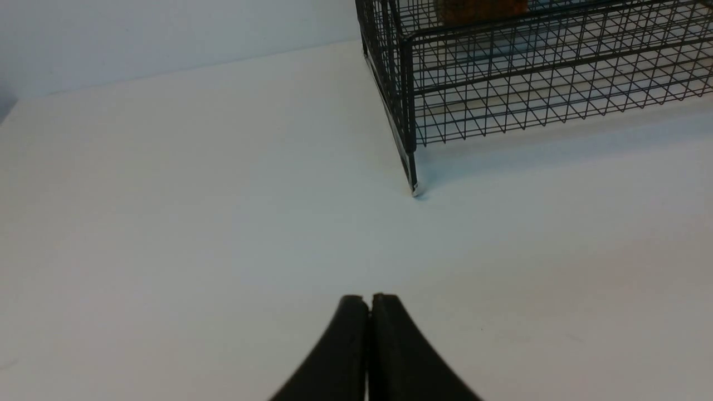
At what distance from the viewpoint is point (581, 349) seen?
0.850 feet

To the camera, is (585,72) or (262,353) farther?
(585,72)

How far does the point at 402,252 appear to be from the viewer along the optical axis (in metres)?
0.320

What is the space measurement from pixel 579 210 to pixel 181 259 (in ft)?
0.869

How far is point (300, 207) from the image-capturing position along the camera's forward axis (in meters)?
0.363

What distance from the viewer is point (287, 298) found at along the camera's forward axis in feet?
0.996

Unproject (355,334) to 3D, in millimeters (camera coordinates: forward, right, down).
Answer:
(94, -1, 24)

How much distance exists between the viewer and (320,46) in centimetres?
55.8

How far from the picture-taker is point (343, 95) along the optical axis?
1.557ft

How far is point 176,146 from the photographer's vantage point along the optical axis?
0.440 m

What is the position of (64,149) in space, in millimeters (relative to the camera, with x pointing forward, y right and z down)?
(457, -266, -52)

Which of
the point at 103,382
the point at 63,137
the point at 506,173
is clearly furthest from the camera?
the point at 63,137

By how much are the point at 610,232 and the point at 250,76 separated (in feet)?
1.226

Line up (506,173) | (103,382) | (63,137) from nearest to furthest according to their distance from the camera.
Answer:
(103,382), (506,173), (63,137)

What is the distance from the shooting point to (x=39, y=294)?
1.074 ft

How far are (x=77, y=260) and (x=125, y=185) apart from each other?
80 mm

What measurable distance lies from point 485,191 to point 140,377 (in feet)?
0.805

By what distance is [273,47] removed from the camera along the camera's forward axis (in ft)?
1.820

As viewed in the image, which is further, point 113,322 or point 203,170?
point 203,170

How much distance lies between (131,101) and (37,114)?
0.320 feet

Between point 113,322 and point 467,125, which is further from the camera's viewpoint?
point 467,125

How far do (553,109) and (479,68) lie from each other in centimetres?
8.6

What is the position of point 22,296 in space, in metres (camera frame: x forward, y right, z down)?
(0.327, -0.219, 0.058)
